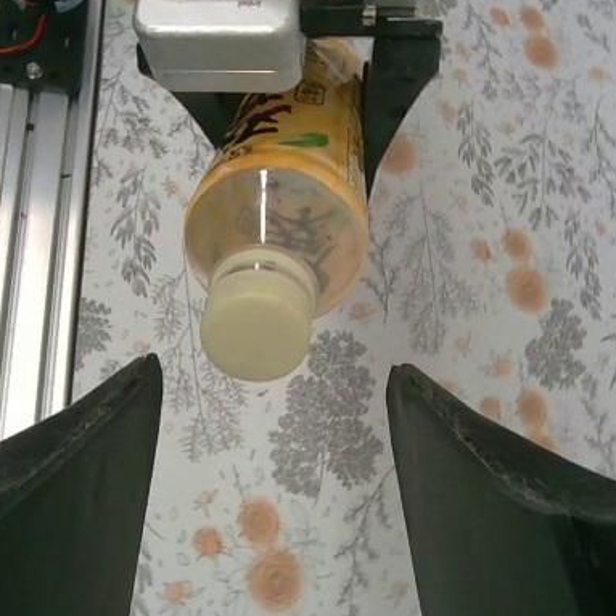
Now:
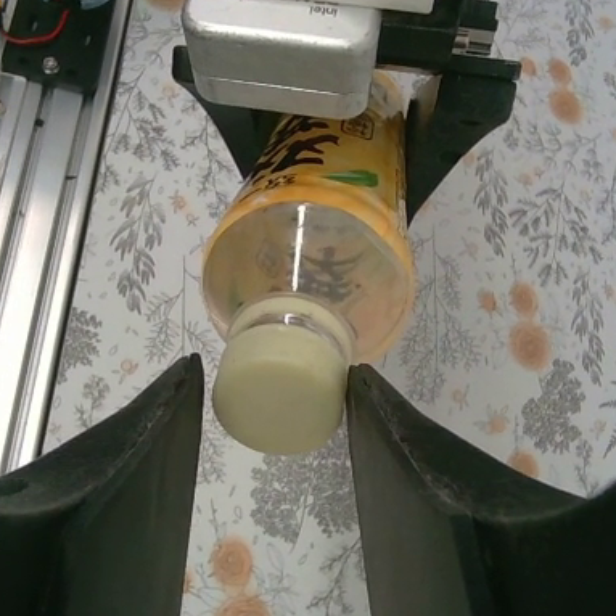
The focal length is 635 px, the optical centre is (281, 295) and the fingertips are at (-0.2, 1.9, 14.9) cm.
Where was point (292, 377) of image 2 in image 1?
[262, 309]
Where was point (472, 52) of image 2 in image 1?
[397, 16]
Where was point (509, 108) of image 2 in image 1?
[436, 62]
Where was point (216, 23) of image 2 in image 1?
[161, 24]
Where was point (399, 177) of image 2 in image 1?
[352, 135]
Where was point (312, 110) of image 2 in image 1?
[256, 87]
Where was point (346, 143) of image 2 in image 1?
[299, 111]
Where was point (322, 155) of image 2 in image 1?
[277, 124]
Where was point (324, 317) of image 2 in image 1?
[287, 262]
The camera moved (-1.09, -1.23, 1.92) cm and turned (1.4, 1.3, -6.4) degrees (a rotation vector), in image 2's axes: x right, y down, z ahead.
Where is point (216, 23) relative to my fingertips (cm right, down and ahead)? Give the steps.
Match in image 1: (161, 24)
Lens distortion: small
With the camera's turn undone = (161, 24) rotated by (-1.4, -1.3, 6.4) degrees = (177, 29)
Shift in x = 177 - 216 = -39 px
Pixels from centre = 177 - 281 = -104 px
Depth = (focal length * move right - pixels from centre * move ahead) / shift = (635 * (-1.09) - (-104) * 1.92) / (-39) = (-692.15 - (-199.68)) / (-39) = -492.47 / (-39) = 12.6 cm
Right of the camera = (x - centre x) * depth / focal length = (216 - 281) * 12.6 / 635 = -1.3 cm
Down from the camera = (y - centre y) * depth / focal length = (23 - 295) * 12.6 / 635 = -5.4 cm
Offset = (right, down, depth) - fingertips = (-1.3, -5.4, 12.6) - (-0.2, 1.9, 14.9) = (-1.1, -7.3, -2.3) cm
Would the fingertips close on that exact spot? no
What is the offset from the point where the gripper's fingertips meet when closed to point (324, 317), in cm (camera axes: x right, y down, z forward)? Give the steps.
Match in image 1: (287, 262)
Lens distortion: small
With the camera's turn undone = (287, 262) rotated by (-1.4, -1.3, 6.4) degrees = (275, 278)
Shift in x = 275 - 324 = -49 px
Pixels from centre = 275 - 281 = -6 px
Depth = (focal length * move right - pixels from centre * move ahead) / shift = (635 * (-1.09) - (-6) * 1.92) / (-49) = (-692.15 - (-11.52)) / (-49) = -680.63 / (-49) = 13.9 cm
Right of the camera = (x - centre x) * depth / focal length = (324 - 281) * 13.9 / 635 = 0.9 cm
Down from the camera = (y - centre y) * depth / focal length = (317 - 295) * 13.9 / 635 = 0.5 cm
Offset = (right, down, depth) - fingertips = (0.9, 0.5, 13.9) - (-0.2, 1.9, 14.9) = (1.1, -1.4, -1.0) cm
Would the fingertips close on that exact spot? maybe
